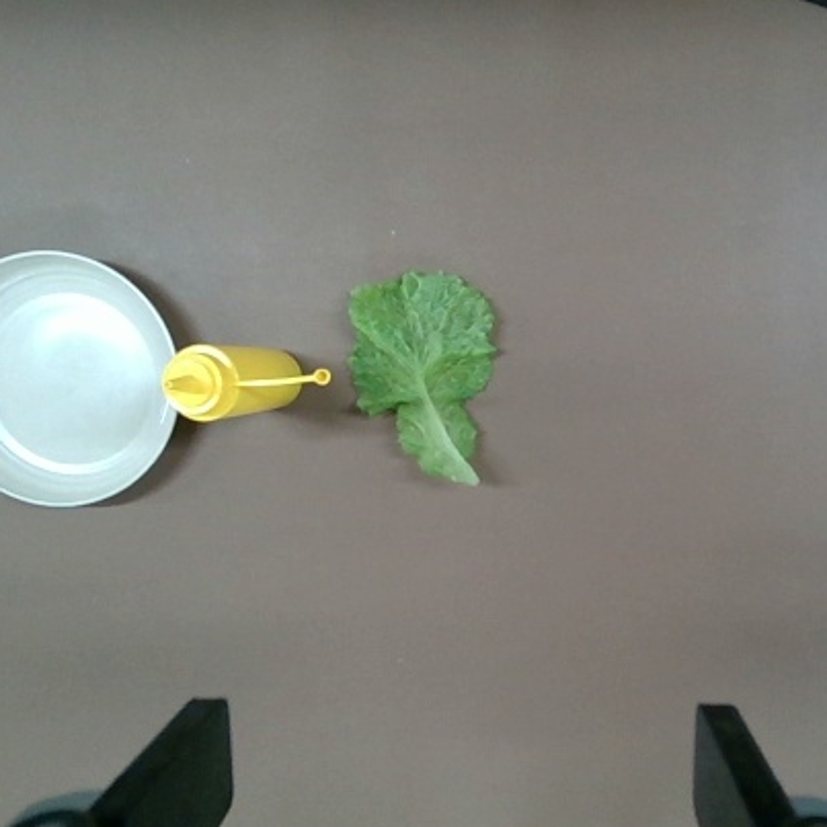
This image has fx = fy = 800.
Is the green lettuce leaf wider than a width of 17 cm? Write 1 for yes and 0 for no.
0
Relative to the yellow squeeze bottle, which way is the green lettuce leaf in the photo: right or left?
right
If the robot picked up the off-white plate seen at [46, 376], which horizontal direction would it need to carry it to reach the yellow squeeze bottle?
right
